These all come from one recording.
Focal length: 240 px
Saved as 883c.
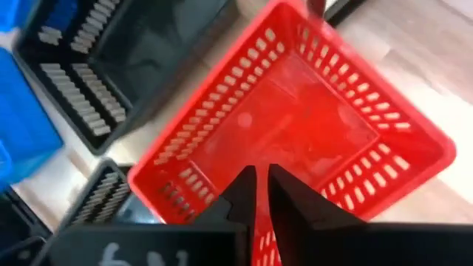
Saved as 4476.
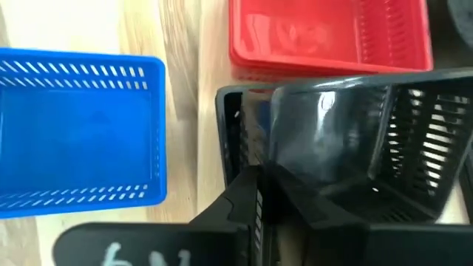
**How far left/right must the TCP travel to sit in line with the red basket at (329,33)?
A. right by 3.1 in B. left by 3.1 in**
A.

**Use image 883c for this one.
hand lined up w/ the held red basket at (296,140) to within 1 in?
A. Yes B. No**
B.

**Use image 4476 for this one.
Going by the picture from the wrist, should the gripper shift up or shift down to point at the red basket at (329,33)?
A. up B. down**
A.

